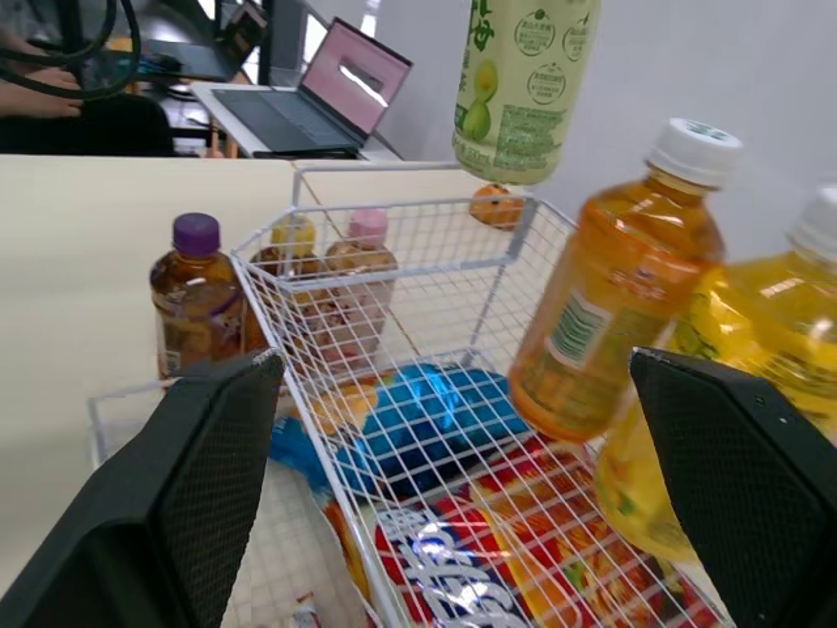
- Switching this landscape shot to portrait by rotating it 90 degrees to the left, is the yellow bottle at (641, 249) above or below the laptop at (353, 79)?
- Above.
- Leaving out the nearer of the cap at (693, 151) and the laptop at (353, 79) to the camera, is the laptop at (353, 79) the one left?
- Yes.
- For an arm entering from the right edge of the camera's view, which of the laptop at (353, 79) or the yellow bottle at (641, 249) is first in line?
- The yellow bottle.
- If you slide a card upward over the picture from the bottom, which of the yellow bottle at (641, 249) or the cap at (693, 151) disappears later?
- The cap.
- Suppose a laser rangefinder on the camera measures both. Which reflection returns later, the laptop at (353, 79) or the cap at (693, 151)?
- The laptop.
